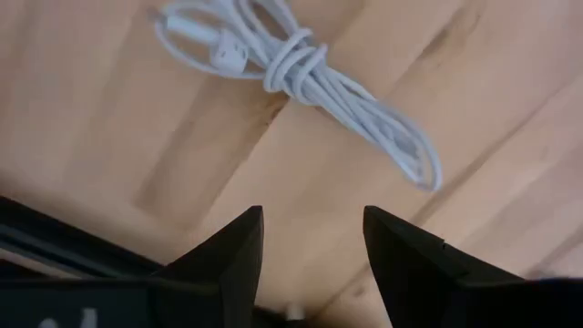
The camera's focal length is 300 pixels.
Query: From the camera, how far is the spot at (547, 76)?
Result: about 18 centimeters
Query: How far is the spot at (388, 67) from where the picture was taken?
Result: about 17 centimeters
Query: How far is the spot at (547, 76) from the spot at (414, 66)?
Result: about 8 centimeters
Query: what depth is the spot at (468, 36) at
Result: about 17 centimeters
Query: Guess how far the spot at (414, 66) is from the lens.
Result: about 18 centimeters
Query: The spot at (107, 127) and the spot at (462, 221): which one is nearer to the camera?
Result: the spot at (107, 127)
